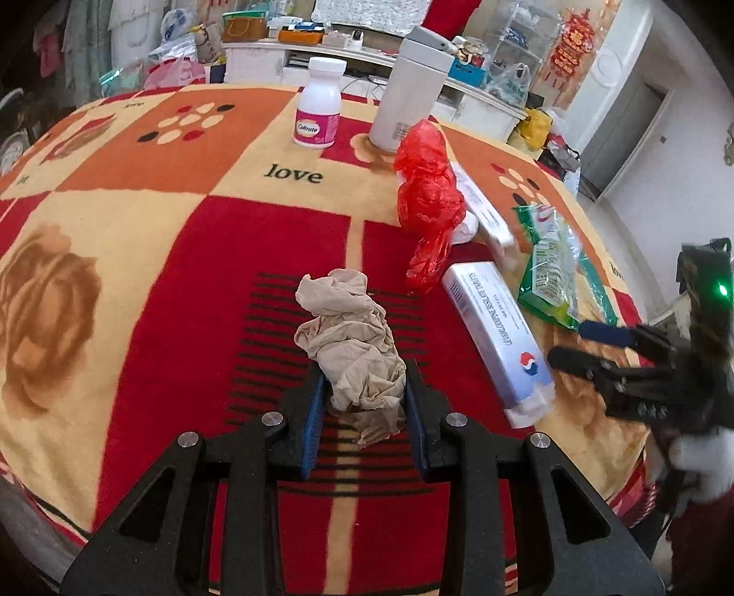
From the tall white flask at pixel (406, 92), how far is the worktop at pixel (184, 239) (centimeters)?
Approx. 27.8 cm
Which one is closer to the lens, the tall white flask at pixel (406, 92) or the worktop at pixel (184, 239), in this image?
The worktop
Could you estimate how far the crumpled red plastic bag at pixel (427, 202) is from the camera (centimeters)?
Approx. 18.1 cm
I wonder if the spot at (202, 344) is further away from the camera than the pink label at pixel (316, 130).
Nope
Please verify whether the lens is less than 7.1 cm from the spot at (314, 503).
Nope
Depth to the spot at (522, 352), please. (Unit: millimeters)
Approx. 170 mm
